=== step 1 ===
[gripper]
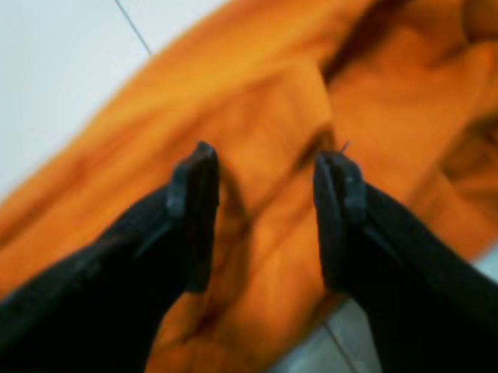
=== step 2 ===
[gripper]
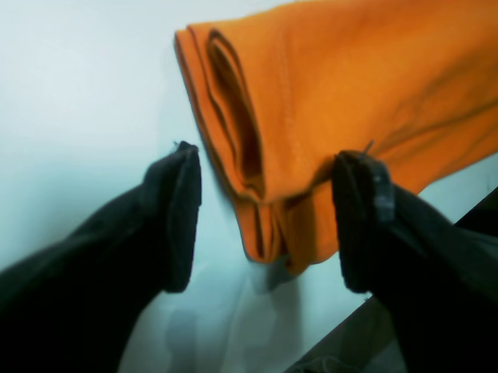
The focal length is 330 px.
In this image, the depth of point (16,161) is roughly 0.12 m.
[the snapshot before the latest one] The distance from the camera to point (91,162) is 0.15 m.
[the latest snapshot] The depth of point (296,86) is 0.12 m.
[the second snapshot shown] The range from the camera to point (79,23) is 0.12 m.
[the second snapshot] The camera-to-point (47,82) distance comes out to 0.12 m.
